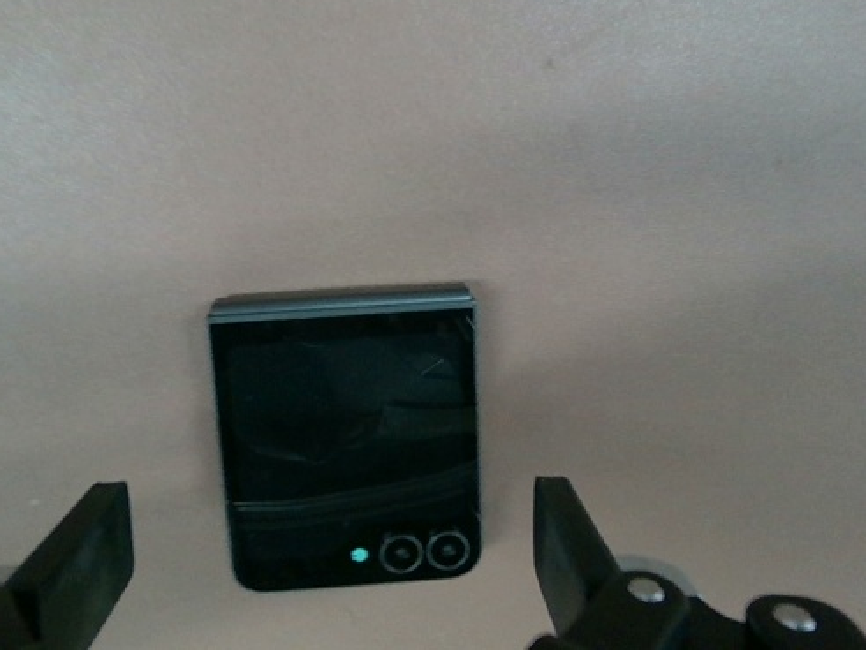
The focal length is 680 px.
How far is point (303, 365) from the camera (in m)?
0.182
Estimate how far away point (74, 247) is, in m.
0.189
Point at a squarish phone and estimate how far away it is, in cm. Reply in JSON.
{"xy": [347, 439], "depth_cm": 18.6}
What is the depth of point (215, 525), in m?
0.202
